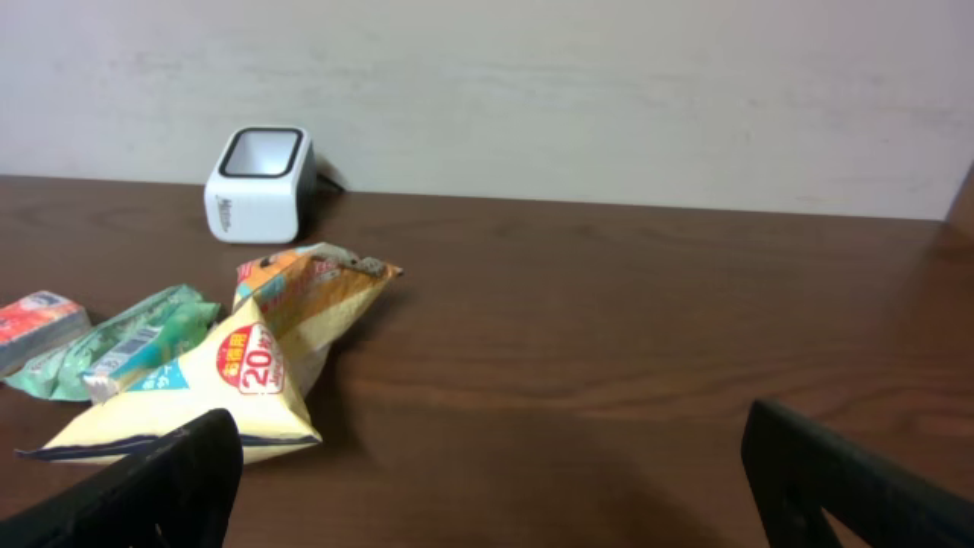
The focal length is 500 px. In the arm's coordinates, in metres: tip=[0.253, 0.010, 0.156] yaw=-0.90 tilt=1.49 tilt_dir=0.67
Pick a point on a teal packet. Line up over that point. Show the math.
Teal packet: pixel (49, 378)
Spot straight below the gripper: below the image
Offset right in the image ~ -0.257 m
Offset up in the image ~ 0.155 m
Image right, in the arm's axes = (cos(yaw), sin(yaw)) = (cos(-0.90), sin(-0.90)) = (0.622, -0.783)
Image up, in the arm's axes = (-sin(yaw), cos(yaw)) = (0.783, 0.622)
Move = offset right * image right + offset up * image up = -0.257 * (0.622, -0.783) + 0.155 * (0.783, 0.622) = (-0.038, 0.298) m
New position = tip + move = (0.253, 0.010) + (-0.038, 0.298) = (0.215, 0.308) m
Distance to move = sqrt((-0.038)**2 + 0.298**2) = 0.300 m
Already lined up (within 0.02 m)? 0.300 >= 0.02, so no
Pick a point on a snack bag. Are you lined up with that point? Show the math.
Snack bag: pixel (229, 375)
Spot straight below the gripper: below the image
Offset right in the image ~ -0.118 m
Offset up in the image ~ 0.109 m
Image right, in the arm's axes = (cos(yaw), sin(yaw)) = (cos(-0.90), sin(-0.90)) = (0.622, -0.783)
Image up, in the arm's axes = (-sin(yaw), cos(yaw)) = (0.783, 0.622)
Move = offset right * image right + offset up * image up = -0.118 * (0.622, -0.783) + 0.109 * (0.783, 0.622) = (0.012, 0.160) m
New position = tip + move = (0.253, 0.010) + (0.012, 0.160) = (0.265, 0.170) m
Distance to move = sqrt(0.012**2 + 0.160**2) = 0.160 m
Lined up (within 0.02 m)? 0.160 >= 0.02, so no
